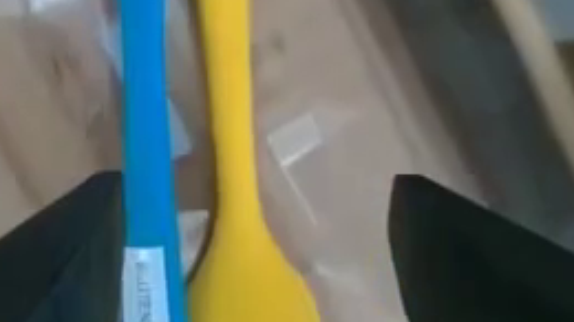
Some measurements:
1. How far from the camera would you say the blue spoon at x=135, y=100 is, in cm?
17
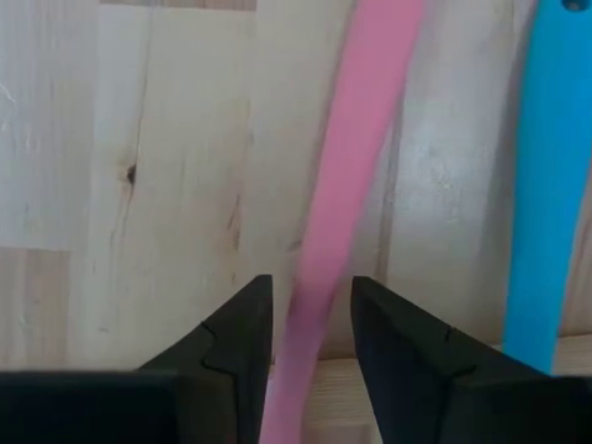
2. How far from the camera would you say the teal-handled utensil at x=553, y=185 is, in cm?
11
